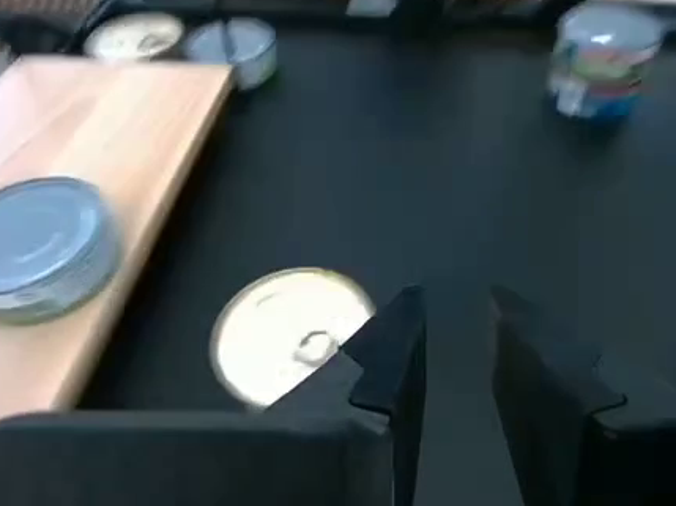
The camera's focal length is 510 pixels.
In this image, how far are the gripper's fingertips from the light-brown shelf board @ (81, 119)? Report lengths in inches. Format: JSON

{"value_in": 16.0}

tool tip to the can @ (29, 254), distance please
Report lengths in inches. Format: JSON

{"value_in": 10.5}

